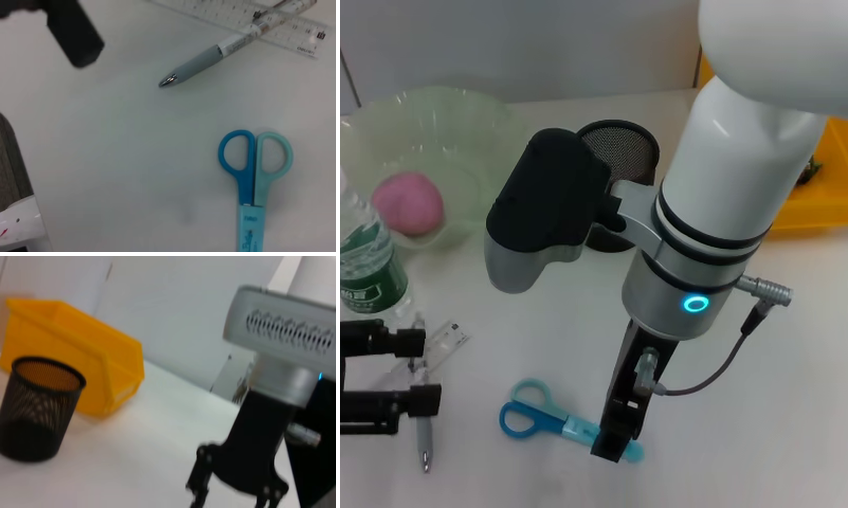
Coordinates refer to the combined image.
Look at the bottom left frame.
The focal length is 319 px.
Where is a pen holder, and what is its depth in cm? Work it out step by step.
Location: (36, 408)
Endpoints: (25, 461), (53, 359)
Apparent size = sqrt((53 - 25)**2 + (461 - 359)**2) = 106 px
Physical size ~ 12.4 cm
Distance = focal length * physical size / apparent size = 319 * 12.4 / 106 = 37.3 cm
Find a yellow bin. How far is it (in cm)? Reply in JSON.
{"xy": [79, 355], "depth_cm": 47.8}
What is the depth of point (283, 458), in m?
0.69
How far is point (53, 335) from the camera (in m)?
0.48
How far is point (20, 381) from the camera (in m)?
0.34
